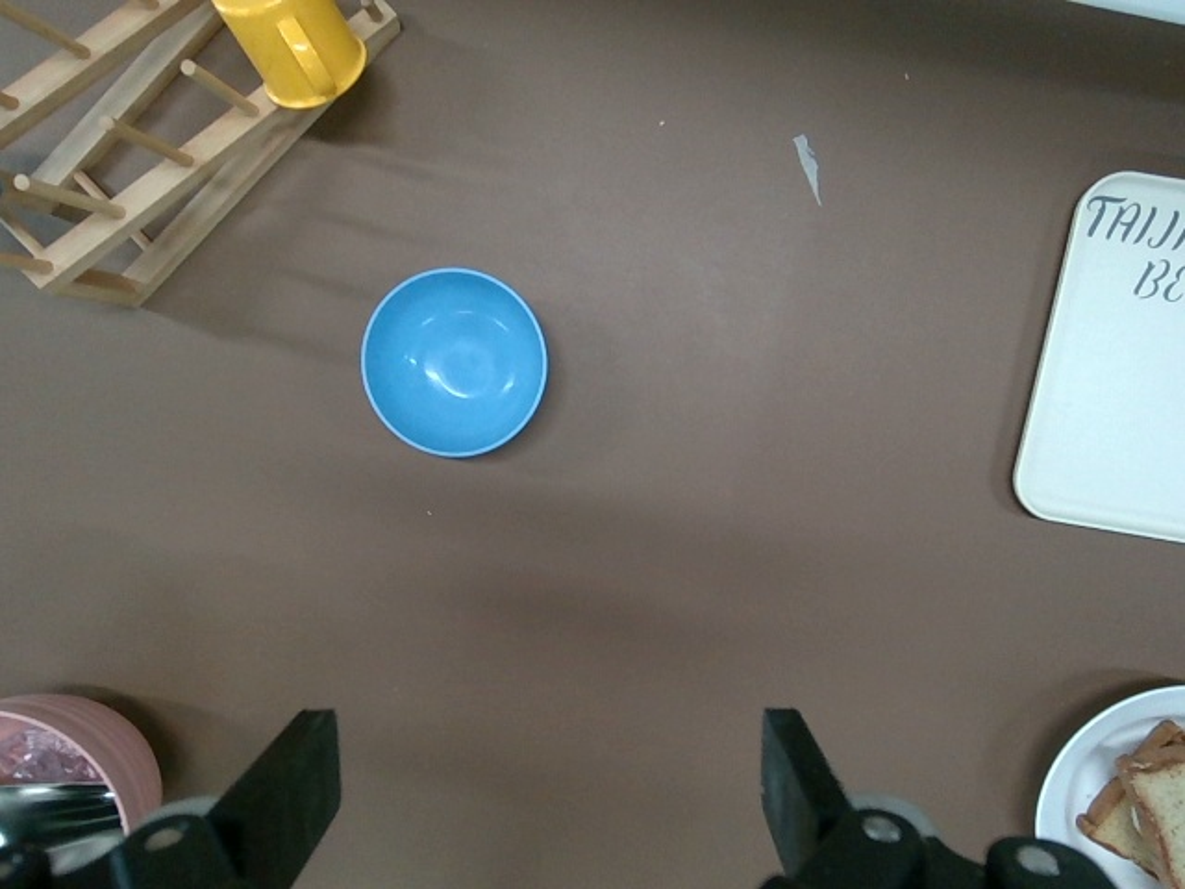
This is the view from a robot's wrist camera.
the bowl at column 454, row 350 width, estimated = 13.3 cm
